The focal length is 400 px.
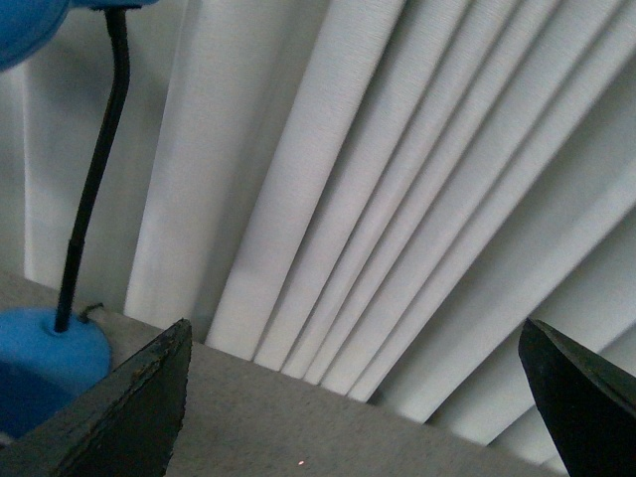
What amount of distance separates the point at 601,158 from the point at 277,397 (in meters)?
0.388

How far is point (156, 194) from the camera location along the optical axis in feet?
1.209

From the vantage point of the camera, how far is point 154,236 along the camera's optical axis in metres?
0.390

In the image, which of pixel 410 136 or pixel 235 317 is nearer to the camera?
pixel 410 136

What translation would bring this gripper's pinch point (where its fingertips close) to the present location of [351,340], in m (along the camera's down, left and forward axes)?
(0.085, -0.028, 0.336)

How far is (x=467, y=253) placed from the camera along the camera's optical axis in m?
0.353

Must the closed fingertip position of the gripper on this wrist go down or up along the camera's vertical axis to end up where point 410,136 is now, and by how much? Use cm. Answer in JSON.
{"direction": "up", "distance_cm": 10.3}

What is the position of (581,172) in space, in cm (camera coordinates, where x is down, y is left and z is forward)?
(-5.9, -21.8, 32.6)

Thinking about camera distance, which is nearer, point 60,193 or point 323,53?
point 323,53

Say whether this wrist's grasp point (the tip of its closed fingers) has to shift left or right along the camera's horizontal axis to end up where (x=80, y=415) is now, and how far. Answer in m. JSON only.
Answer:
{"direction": "left", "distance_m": 0.047}

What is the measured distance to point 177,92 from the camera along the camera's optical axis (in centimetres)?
31.3

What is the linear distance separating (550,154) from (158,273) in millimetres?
378

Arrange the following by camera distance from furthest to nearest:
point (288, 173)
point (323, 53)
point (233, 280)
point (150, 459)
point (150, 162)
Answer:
point (233, 280)
point (150, 162)
point (288, 173)
point (323, 53)
point (150, 459)

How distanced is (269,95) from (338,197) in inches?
4.09

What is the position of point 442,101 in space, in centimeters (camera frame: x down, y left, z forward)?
(-10.2, -8.9, 28.3)

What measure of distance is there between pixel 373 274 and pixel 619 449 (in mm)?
307

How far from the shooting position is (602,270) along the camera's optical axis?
1.219ft

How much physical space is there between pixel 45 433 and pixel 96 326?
0.404 meters

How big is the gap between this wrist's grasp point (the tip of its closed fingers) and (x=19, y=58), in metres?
0.211

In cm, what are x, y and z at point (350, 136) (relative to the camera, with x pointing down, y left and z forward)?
(-8.4, -2.5, 31.2)

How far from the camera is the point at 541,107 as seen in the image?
0.280 metres

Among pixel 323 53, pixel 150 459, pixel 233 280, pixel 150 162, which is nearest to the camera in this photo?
pixel 150 459

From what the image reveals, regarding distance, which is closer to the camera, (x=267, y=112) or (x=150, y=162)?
(x=267, y=112)

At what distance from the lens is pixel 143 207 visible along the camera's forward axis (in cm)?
40.2

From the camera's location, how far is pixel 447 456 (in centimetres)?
47.1

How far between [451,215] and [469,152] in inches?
2.11

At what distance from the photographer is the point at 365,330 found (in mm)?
422
